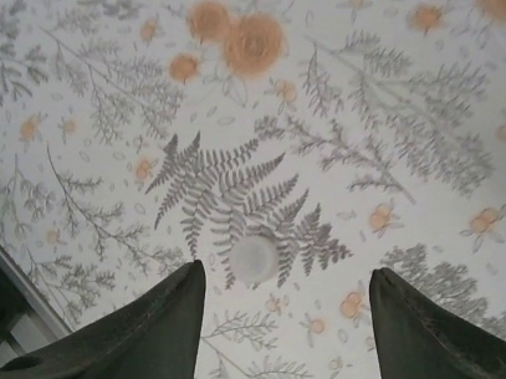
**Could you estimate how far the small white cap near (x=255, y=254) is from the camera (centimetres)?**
33.7 centimetres

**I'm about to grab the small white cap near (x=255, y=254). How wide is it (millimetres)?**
35 millimetres

